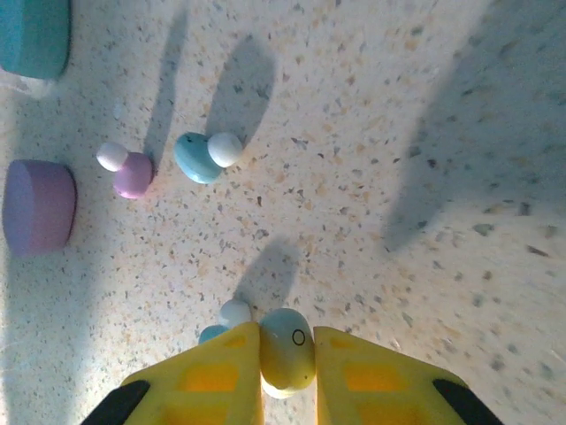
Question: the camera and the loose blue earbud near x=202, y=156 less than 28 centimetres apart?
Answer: yes

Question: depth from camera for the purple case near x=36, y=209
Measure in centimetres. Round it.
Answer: ~18 centimetres

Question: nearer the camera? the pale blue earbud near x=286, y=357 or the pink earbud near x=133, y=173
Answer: the pale blue earbud

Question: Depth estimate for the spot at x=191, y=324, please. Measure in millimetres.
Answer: ~153 millimetres

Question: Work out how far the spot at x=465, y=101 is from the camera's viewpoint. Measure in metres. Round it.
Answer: ~0.09 metres

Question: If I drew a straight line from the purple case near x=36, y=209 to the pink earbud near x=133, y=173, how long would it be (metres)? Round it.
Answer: ~0.08 metres

